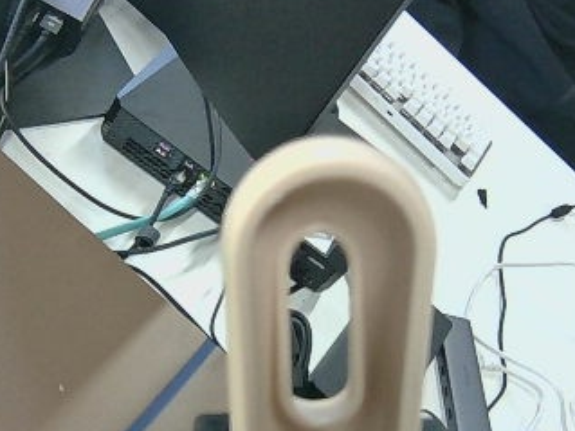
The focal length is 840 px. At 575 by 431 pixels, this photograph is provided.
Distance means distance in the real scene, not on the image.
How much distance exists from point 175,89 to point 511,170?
50.8 cm

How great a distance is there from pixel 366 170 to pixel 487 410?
0.743 metres

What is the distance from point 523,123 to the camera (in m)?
1.262

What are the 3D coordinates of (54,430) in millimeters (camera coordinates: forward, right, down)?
(565, -159, 147)

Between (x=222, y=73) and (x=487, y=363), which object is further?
(x=487, y=363)

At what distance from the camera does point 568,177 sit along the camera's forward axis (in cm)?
118.8

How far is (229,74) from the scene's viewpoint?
0.728 meters

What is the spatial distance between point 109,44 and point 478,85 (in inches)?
21.52

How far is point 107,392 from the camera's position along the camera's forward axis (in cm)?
59.7

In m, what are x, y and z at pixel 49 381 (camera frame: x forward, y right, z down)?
(0.583, -0.168, 0.117)

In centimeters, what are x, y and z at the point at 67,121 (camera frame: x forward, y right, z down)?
(78.2, -20.4, -8.7)

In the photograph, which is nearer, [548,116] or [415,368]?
[415,368]

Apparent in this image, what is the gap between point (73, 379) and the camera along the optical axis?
591 millimetres

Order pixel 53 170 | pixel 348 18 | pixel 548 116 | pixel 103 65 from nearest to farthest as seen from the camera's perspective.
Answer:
pixel 348 18 → pixel 53 170 → pixel 103 65 → pixel 548 116

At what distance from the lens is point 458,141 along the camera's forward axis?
106.5 centimetres

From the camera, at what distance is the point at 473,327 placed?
0.910 metres

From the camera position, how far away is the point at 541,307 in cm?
98.1

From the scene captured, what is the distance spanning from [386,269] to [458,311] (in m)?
0.800

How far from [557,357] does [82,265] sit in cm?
55.4

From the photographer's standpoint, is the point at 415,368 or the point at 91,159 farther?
the point at 91,159

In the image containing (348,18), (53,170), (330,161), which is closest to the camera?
(330,161)

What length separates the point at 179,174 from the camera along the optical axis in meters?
0.779

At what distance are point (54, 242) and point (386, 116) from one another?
0.500 meters
